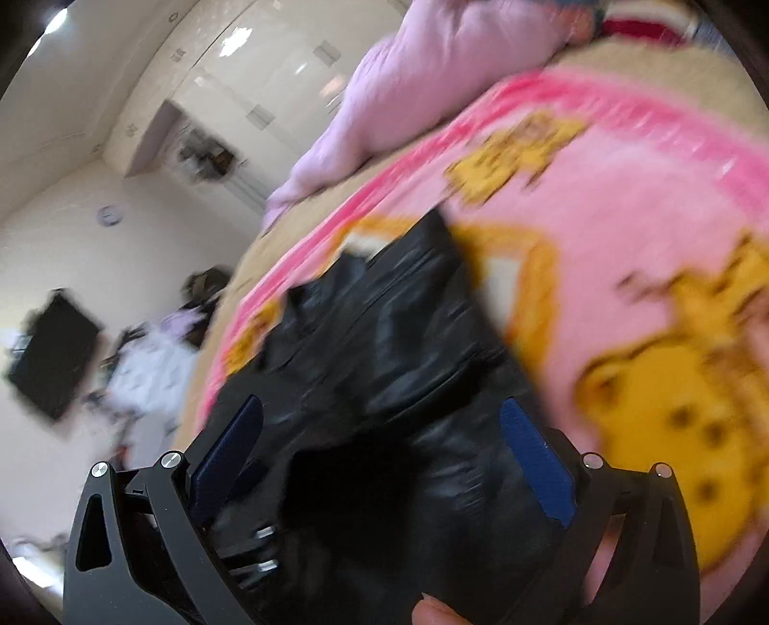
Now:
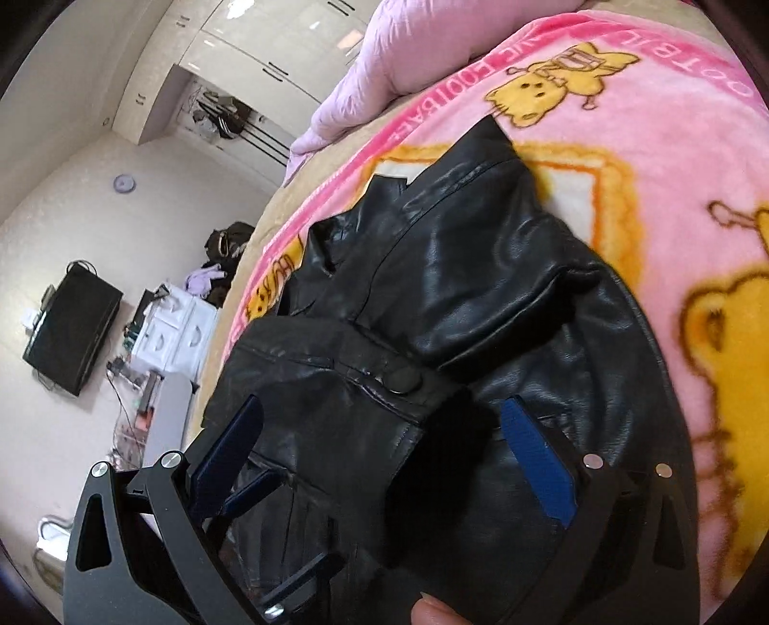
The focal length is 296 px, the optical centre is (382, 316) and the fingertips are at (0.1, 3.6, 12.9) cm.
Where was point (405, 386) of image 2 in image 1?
[361, 435]
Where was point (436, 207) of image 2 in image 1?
[391, 290]
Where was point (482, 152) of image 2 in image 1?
[429, 241]
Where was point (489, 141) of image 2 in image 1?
[435, 232]
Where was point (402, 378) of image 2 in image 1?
[358, 429]
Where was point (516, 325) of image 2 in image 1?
[438, 395]
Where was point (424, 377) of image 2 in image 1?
[374, 429]
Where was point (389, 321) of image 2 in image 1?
[348, 385]
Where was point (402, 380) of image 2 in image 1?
[358, 430]
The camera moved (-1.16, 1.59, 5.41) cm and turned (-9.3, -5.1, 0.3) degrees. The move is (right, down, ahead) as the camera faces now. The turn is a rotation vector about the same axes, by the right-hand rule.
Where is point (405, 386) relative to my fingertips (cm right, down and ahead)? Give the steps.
Same point in image 1: (361, 435)
Lens distortion: too large to triangulate
Estimated depth ~ 13.8 cm
Right of the camera = (x - centre x) * depth / focal length = (405 - 382) * 13.8 / 296 = 1.1 cm
Down from the camera = (y - centre y) * depth / focal length = (386 - 316) * 13.8 / 296 = 3.3 cm
From the fingertips = (right, down, depth) - fingertips = (1.1, 3.3, 13.8) - (0.1, 3.6, 12.9) = (1.0, -0.3, 0.9) cm
Between the fingers? maybe
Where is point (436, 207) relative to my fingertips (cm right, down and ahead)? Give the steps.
Same point in image 1: (391, 290)
Lens distortion: too large to triangulate
Estimated depth ~ 20.3 cm
Right of the camera ~ 4.0 cm
Down from the camera ~ -7.9 cm
From the fingertips = (right, down, depth) - fingertips = (4.0, -7.9, 20.3) - (0.1, 3.6, 12.9) = (3.9, -11.5, 7.4) cm
Between the fingers? no
